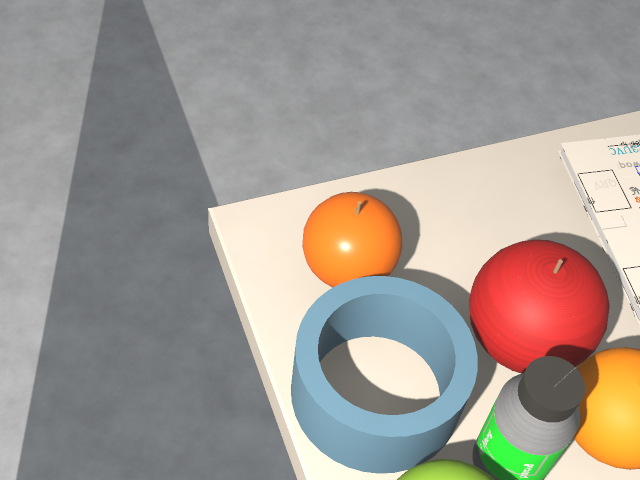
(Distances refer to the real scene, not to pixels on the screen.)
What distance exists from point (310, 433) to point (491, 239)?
0.629ft

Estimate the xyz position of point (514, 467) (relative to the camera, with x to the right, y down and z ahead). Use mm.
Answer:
(102, 120, 490)

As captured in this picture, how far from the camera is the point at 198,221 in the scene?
1.612m

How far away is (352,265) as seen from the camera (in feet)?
1.809

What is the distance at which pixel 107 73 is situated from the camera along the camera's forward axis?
5.935ft

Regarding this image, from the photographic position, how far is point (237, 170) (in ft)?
5.537

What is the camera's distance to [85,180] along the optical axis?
1.647 m

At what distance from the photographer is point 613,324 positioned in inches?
23.28

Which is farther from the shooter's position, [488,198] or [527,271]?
[488,198]

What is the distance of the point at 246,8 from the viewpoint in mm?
1954

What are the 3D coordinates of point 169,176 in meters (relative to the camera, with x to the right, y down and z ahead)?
(-0.269, -0.113, 1.667)

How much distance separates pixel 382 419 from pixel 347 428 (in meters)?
0.019

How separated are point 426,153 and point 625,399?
128.0 cm

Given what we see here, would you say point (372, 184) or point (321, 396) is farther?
point (372, 184)

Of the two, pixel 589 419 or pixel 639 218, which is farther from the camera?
pixel 639 218

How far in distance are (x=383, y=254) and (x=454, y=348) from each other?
74 mm

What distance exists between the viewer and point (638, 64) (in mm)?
1942
